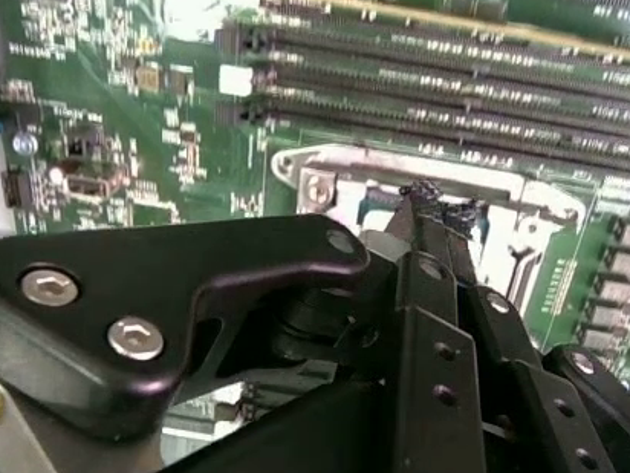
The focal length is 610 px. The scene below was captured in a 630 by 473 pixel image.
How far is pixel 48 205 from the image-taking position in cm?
22.4

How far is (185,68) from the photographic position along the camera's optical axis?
19.3 cm

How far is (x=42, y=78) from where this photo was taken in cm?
20.3

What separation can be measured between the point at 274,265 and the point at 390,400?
31mm

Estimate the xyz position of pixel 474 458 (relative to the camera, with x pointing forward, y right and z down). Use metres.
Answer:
(0.070, 0.019, 0.027)

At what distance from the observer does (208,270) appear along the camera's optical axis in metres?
0.090

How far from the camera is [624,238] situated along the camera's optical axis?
0.605 ft

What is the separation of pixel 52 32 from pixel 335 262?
0.138 m

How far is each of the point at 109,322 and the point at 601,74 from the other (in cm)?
15.3

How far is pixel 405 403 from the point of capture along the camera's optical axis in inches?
2.95

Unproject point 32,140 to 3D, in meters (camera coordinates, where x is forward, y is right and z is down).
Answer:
(0.213, -0.093, -0.032)

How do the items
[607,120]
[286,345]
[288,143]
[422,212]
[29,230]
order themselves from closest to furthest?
[286,345] → [422,212] → [607,120] → [288,143] → [29,230]

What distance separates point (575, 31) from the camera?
0.168 m

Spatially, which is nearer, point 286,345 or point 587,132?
point 286,345

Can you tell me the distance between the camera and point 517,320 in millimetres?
120

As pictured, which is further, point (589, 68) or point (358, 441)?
point (589, 68)

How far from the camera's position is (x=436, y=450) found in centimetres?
6.8

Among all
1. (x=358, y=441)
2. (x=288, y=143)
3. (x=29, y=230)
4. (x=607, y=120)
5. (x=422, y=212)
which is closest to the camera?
(x=358, y=441)

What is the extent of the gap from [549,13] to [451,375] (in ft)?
0.411

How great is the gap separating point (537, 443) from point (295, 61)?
0.134 m

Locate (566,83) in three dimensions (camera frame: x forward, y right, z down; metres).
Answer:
(0.172, 0.073, -0.044)

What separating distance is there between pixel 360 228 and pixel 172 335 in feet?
0.417

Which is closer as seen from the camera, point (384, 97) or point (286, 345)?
point (286, 345)
